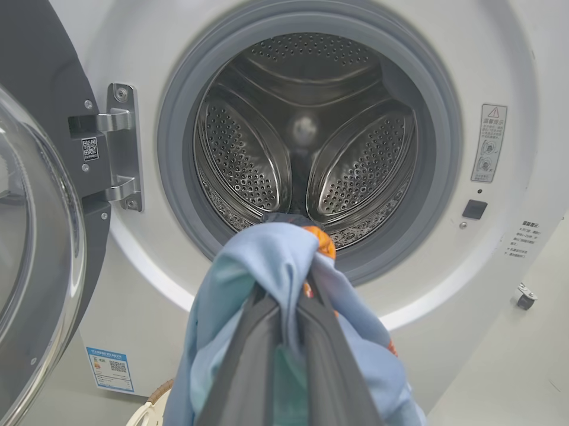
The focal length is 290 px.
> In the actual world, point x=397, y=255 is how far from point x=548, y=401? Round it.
74 cm.
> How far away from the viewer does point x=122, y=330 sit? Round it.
40 cm.
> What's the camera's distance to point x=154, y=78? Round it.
28 cm.
